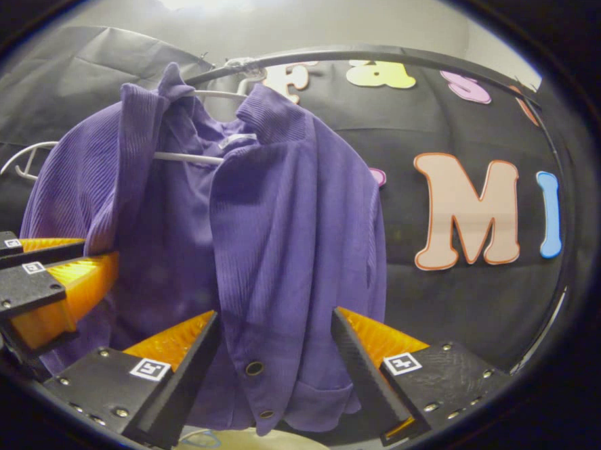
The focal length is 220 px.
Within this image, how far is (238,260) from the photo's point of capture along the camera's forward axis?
0.537ft

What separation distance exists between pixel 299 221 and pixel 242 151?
3.33 inches

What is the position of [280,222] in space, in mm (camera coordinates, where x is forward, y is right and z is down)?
(178, -16, -2)

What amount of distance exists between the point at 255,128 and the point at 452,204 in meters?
0.462

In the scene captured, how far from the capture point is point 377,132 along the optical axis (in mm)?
492

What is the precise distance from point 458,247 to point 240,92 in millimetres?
534

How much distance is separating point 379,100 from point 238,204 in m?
0.598

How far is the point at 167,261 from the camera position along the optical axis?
0.484 ft

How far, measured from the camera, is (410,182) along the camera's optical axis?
1.487 feet

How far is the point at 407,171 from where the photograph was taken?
45.7 cm

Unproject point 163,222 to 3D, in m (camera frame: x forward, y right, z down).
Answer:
(0.150, -0.110, -0.002)

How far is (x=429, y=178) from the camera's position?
0.425 metres

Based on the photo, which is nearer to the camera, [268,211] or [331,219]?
[268,211]

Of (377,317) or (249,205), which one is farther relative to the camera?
(377,317)

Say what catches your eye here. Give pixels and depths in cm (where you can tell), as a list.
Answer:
- black rail (379, 51)
- purple ribbed cardigan (272, 232): 17.6 cm
- empty white hanger (34, 147)

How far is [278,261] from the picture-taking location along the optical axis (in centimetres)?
17.8

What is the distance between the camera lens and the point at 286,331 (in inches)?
7.31

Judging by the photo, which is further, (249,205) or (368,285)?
(368,285)
